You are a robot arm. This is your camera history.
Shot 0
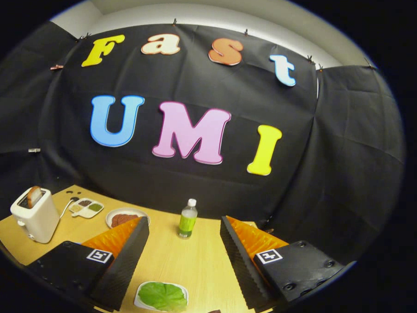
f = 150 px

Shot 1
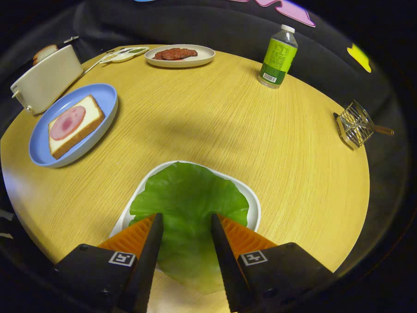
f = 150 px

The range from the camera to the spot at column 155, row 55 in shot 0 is 0.628 meters.
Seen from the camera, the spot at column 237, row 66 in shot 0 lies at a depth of 0.691 meters.
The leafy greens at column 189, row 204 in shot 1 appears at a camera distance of 0.151 meters.
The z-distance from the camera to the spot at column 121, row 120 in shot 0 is 0.685 meters.
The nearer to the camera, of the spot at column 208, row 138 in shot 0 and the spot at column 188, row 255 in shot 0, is the spot at column 188, row 255 in shot 0.
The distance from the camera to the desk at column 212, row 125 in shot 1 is 0.237 meters.
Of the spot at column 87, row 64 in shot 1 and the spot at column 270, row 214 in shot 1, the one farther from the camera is the spot at column 87, row 64 in shot 1.
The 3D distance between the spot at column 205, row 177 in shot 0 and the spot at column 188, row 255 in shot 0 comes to 0.456 meters.
